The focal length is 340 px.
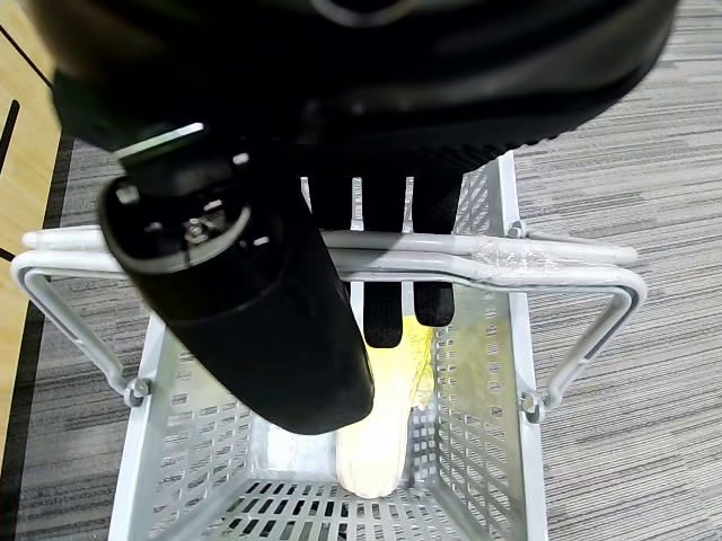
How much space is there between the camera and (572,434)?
1.985 ft

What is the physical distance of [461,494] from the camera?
31.5 cm

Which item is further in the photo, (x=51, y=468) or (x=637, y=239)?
(x=637, y=239)

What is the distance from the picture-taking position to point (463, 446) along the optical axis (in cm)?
30.7

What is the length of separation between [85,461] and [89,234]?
631 mm

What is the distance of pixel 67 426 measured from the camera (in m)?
0.572

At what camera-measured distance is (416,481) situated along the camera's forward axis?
0.387 meters

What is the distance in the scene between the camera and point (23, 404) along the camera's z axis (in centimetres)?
57.5

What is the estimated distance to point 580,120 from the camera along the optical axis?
0.200 ft

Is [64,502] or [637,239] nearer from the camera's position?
[64,502]

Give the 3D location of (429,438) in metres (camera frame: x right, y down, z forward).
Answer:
(0.082, 0.187, 0.401)

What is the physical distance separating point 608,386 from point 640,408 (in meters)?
0.064

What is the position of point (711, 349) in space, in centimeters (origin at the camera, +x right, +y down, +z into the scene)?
(70.8, 14.1, 67.9)

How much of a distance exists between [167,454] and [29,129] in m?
0.827

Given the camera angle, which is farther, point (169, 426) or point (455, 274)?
point (169, 426)

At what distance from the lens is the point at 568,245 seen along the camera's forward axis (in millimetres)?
107

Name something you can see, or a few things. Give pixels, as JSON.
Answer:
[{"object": "basket", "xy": [495, 450]}]

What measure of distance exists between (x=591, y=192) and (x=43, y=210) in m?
1.233
